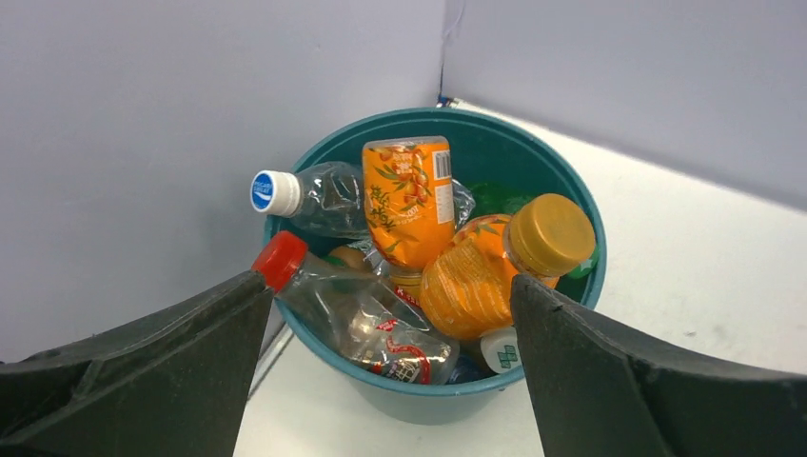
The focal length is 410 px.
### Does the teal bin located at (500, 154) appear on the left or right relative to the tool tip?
right

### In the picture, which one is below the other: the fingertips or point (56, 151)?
the fingertips

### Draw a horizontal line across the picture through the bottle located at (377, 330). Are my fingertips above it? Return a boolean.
true

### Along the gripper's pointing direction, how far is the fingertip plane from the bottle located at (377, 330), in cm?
around 3.9 centimetres

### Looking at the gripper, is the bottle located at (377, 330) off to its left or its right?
left

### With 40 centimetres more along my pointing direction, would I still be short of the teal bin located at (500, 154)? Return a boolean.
false

